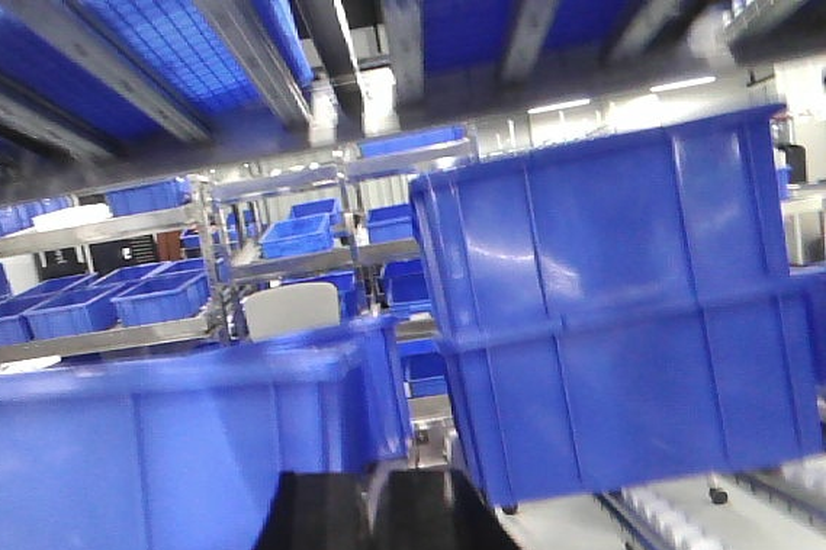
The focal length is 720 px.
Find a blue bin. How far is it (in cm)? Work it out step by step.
Pixel: (620, 319)
Opposite edges: (442, 335), (790, 283)
Size in pixels = √((790 - 442)² + (335 - 283)²) = 352 px
Actual size ≈ 31.1 cm
Distance from the camera = focal length · actual size / size in pixels = 720 · 31.1 / 352 = 63.6 cm
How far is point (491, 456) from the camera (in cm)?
68.2
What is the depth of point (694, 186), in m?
0.65
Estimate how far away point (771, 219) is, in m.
0.65
